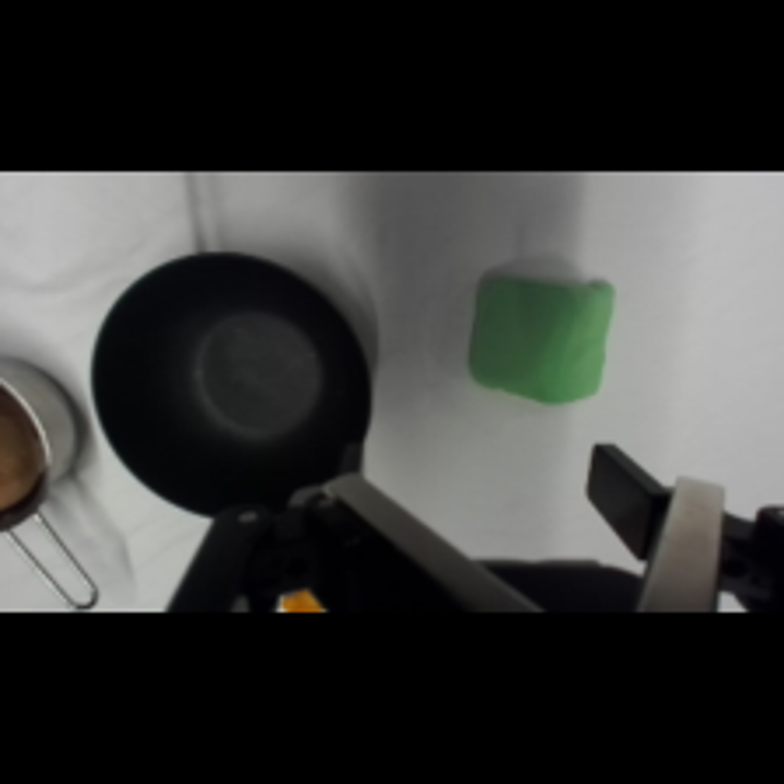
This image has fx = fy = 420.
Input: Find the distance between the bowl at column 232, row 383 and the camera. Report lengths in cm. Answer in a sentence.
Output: Seen from the camera, the bowl at column 232, row 383 lies at a depth of 32.1 centimetres.
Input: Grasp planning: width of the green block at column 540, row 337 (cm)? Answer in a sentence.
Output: A grasp on the green block at column 540, row 337 requires a jaw opening of about 8.8 centimetres.
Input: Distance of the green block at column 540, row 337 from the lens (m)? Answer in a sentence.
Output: The green block at column 540, row 337 is at a depth of 0.280 metres.
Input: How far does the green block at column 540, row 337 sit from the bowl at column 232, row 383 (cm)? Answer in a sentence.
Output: The Euclidean distance from the bowl at column 232, row 383 to the green block at column 540, row 337 measures 22.5 centimetres.
